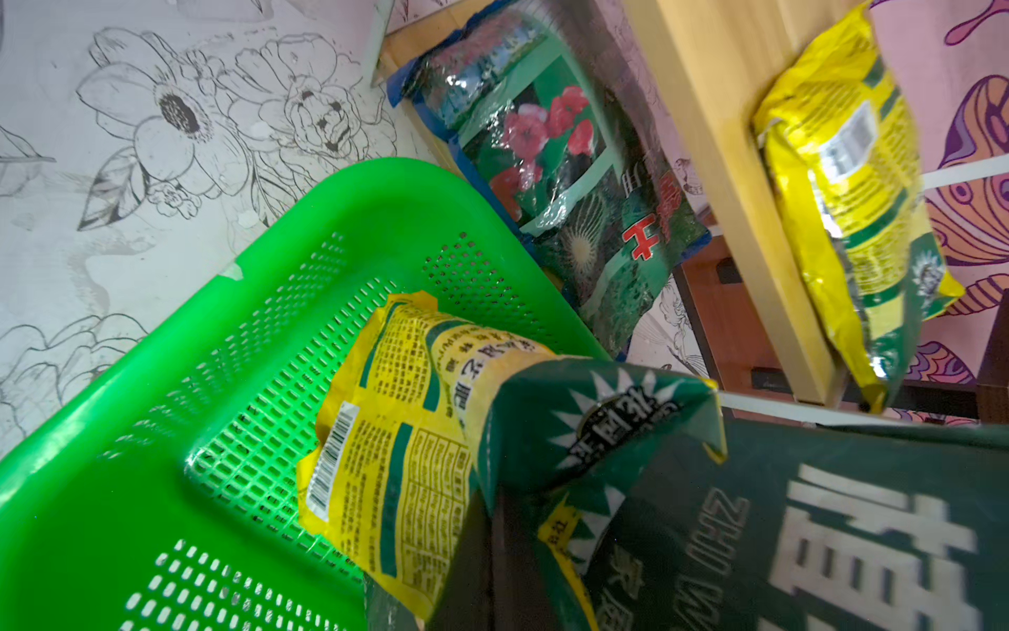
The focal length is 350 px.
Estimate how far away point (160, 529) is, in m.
0.191
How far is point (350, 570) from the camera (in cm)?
25.3
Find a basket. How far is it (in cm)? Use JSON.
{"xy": [152, 531], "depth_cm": 18.6}
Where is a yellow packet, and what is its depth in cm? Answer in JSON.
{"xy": [832, 121], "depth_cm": 13.5}
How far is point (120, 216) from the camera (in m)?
0.206
